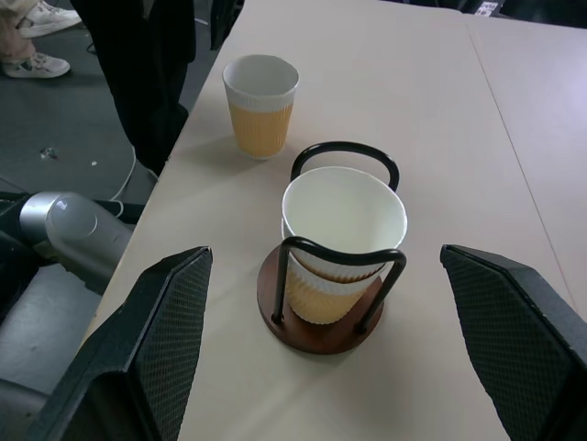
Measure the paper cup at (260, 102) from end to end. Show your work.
Physical span ≈ 10.4 cm
Edges: (260, 55), (260, 159)
Span in the image = 159 - 55 = 104 px
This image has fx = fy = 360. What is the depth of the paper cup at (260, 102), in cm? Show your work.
Distance = focal length * physical span / span in the image = 360 * 10.4 / 104 = 36.0 cm
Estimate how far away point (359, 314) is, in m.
0.284
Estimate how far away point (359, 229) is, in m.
0.241
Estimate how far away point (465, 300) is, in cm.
9.2
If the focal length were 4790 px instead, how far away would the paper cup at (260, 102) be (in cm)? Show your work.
Distance = focal length * physical span / span in the image = 4790 * 10.4 / 104 = 479.0 cm
